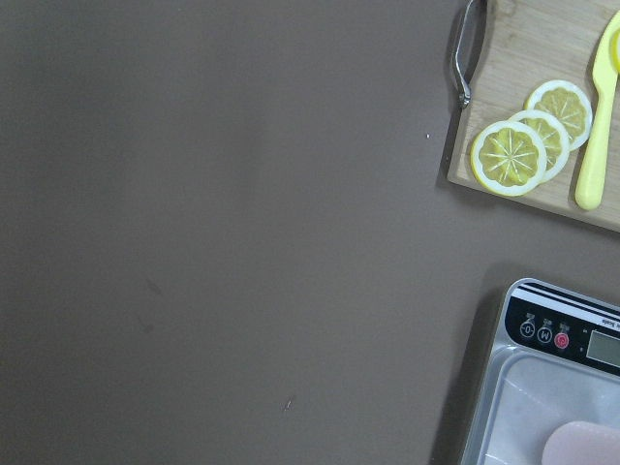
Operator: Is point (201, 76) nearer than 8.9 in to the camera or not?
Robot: No.
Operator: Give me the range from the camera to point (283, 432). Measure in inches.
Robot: I'd say 13.1 in.
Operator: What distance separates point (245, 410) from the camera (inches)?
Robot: Depth: 13.0 in.
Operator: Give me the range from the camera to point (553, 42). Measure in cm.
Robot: Roughly 36.5 cm.
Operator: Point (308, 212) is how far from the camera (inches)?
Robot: It's roughly 13.6 in from the lens.
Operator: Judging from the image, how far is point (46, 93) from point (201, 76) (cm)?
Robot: About 11.1 cm apart.
